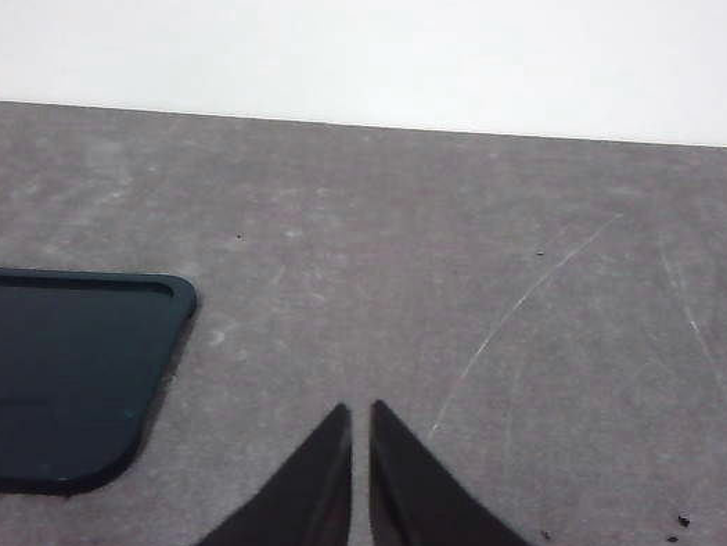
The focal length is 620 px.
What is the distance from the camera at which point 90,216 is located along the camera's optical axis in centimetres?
47.1

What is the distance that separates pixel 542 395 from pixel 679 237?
0.262 meters

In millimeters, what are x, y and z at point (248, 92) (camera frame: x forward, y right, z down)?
(697, -128, -202)

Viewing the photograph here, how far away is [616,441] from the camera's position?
307 mm

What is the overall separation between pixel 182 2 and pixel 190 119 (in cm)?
11.9

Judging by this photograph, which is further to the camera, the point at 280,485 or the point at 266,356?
the point at 266,356

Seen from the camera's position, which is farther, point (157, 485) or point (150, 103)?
point (150, 103)

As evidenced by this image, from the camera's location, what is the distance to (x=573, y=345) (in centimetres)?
37.3

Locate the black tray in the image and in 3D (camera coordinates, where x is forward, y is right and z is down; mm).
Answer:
[28,373], at (311, -167, 50)

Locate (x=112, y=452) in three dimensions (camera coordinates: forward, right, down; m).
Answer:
(0.270, -0.108, 0.078)

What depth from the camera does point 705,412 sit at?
33.0 cm

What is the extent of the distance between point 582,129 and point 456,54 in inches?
6.62

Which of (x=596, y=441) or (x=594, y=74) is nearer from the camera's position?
(x=596, y=441)

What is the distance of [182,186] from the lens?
20.97 inches

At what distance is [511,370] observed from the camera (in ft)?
1.144

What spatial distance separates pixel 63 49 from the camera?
0.676 m

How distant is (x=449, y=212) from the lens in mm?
524

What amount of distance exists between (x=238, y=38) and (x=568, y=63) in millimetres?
354
